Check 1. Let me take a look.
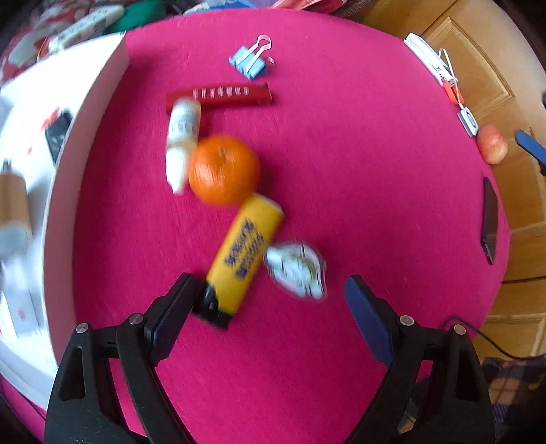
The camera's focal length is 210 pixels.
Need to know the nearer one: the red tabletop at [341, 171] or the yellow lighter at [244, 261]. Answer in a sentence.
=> The yellow lighter is nearer the lens.
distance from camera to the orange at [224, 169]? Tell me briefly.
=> Looks like 105 mm.
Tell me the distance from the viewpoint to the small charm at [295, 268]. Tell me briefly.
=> 116 mm.
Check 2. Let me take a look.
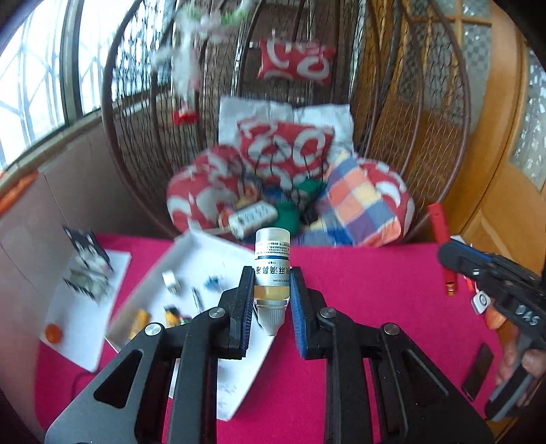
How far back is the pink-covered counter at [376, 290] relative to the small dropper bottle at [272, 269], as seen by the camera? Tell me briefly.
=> Around 304 mm deeper.
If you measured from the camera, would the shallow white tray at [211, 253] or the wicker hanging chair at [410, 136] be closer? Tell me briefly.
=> Should be the shallow white tray.
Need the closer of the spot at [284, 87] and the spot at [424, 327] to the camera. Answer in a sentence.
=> The spot at [424, 327] is in front.
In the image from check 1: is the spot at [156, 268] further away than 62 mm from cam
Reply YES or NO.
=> YES.
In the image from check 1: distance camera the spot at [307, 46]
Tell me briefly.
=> Close to 178 mm.
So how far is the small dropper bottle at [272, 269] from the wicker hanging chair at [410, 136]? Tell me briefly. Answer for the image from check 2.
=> roughly 773 mm
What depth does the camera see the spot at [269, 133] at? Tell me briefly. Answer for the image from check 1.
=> Around 143 mm.
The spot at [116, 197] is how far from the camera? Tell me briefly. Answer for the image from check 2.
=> Estimated at 558 mm.
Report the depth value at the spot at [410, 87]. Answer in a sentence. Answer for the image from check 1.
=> That's 220 mm.
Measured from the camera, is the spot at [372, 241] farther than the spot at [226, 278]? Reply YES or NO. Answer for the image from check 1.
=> YES.
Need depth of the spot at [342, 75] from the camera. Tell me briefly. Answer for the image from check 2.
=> About 1000 mm.
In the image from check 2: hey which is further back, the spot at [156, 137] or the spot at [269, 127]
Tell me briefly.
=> Probably the spot at [269, 127].
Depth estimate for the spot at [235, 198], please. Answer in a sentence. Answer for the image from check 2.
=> I'd estimate 579 mm.
